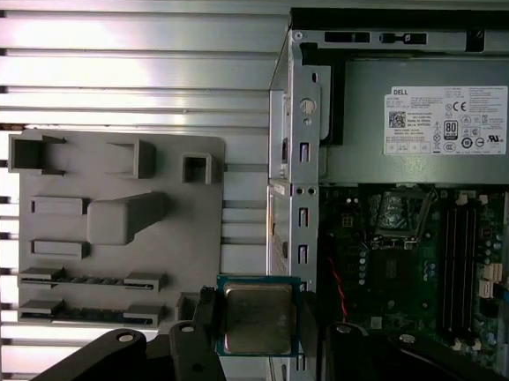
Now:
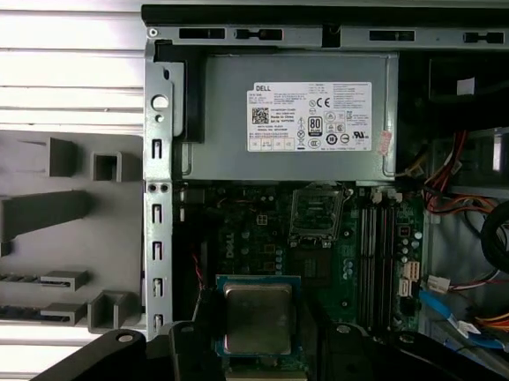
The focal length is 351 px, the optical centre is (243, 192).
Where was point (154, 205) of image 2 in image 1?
[301, 209]
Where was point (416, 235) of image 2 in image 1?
[498, 236]
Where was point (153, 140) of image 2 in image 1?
[301, 143]
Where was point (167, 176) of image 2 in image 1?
[314, 180]
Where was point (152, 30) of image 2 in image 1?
[297, 33]
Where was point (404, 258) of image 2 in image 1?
[487, 260]
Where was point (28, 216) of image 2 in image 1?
[137, 219]
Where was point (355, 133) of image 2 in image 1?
[490, 137]
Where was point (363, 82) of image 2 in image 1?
[500, 86]
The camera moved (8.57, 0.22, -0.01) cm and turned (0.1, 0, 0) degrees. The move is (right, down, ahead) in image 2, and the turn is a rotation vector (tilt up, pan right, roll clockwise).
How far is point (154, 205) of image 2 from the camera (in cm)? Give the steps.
Same point in image 1: (301, 209)
Lens distortion: small
With the camera's turn undone = (301, 209) rotated by (-0.1, 0, 0) degrees = (301, 210)
Shift in x = 301 - 154 = 147 px
Pixels from centre = 301 - 243 = 58 px
Depth = (focal length × move right - pixels from centre × move ahead) / shift = (351 × 8.57 - 58 × (-0.01)) / 147 = (3008.07 - (-0.58)) / 147 = 3008.65 / 147 = 20.5 cm
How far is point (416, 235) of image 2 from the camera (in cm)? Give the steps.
Same point in image 1: (498, 236)
Lens distortion: small
With the camera's turn undone = (498, 236) rotated by (-0.1, 0, 0) degrees = (498, 237)
Shift in x = 498 - 416 = 82 px
Pixels from centre = 498 - 243 = 255 px
Depth = (focal length × move right - pixels from centre × move ahead) / shift = (351 × 8.57 - 255 × (-0.01)) / 82 = (3008.07 - (-2.55)) / 82 = 3010.62 / 82 = 36.7 cm
